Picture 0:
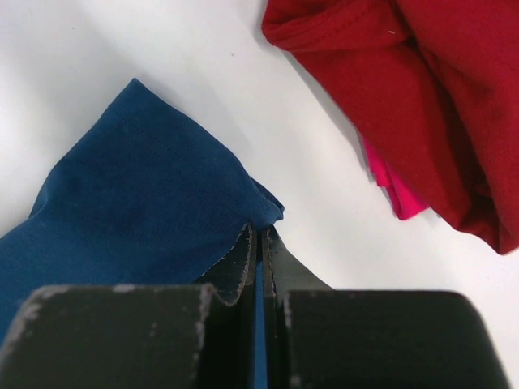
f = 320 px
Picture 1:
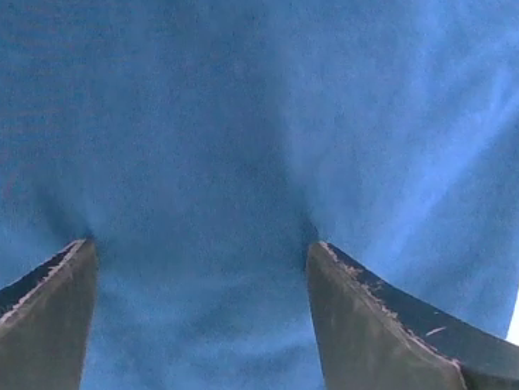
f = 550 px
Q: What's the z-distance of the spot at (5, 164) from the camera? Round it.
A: 13 cm
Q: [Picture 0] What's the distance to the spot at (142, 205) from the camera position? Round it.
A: 16 cm
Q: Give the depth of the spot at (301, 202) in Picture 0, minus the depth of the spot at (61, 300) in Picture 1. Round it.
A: 7 cm
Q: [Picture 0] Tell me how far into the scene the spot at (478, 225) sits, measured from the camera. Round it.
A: 16 cm
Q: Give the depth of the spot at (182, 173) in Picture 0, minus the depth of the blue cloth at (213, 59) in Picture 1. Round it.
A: 3 cm
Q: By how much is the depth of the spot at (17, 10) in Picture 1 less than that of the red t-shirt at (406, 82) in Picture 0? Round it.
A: 2 cm
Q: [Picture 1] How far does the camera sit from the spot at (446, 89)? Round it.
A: 15 cm
